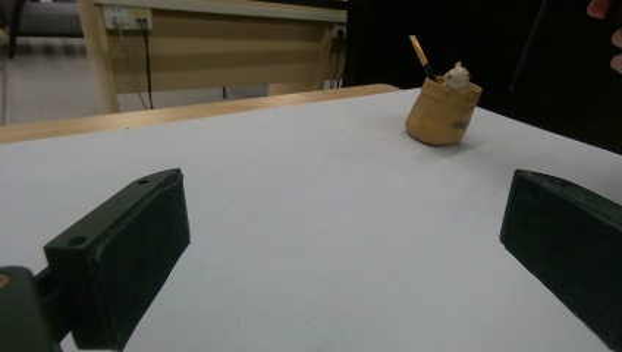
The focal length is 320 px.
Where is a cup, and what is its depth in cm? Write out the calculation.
Pixel: (442, 113)
Opposite edges: (427, 143), (453, 90)
Span in pixels = √((453 − 427)² + (143 − 90)²) = 59 px
Physical span ≈ 7.2 cm
Distance from the camera = focal length × physical span / span in pixels = 320 × 7.2 / 59 = 39.1 cm
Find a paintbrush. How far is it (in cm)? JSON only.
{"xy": [430, 75], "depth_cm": 41.9}
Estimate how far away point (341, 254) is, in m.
0.23
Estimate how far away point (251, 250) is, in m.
0.22
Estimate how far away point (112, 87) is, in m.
1.36
